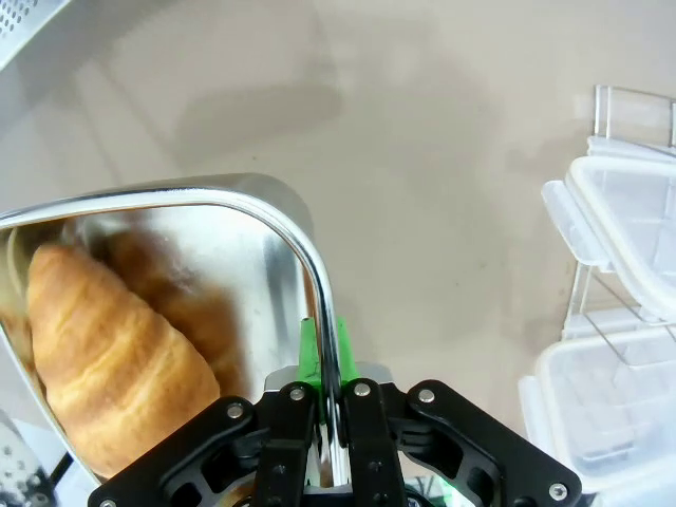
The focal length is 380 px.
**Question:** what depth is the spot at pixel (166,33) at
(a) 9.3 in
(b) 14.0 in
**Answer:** (a) 9.3 in

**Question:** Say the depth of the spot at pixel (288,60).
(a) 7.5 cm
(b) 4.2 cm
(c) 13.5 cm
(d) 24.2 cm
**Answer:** (d) 24.2 cm

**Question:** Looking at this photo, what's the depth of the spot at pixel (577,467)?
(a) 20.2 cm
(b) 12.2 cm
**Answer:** (a) 20.2 cm

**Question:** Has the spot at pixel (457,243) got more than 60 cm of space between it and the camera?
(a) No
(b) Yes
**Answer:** (a) No

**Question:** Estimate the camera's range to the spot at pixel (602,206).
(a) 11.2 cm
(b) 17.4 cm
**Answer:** (b) 17.4 cm

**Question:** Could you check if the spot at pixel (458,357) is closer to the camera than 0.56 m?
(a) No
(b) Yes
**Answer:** (b) Yes

